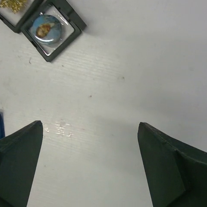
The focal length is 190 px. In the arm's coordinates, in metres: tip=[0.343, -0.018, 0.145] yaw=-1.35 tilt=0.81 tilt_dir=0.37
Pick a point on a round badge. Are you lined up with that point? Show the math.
Round badge: pixel (47, 27)
Going straight down, the gripper lands at: (104, 108)
Offset right in the image ~ -0.084 m
Offset up in the image ~ 0.120 m
Image right, in the arm's axes = (cos(yaw), sin(yaw)) = (cos(-1.35), sin(-1.35)) = (0.219, -0.976)
Image up, in the arm's axes = (-sin(yaw), cos(yaw)) = (0.976, 0.219)
Move = offset right * image right + offset up * image up = -0.084 * (0.219, -0.976) + 0.120 * (0.976, 0.219) = (0.099, 0.108) m
Goal = tip + move = (0.343, -0.018) + (0.099, 0.108) = (0.442, 0.090) m
Length of the move = sqrt(0.099**2 + 0.108**2) = 0.147 m
Lined up (within 0.02 m)? 0.147 >= 0.02, so no
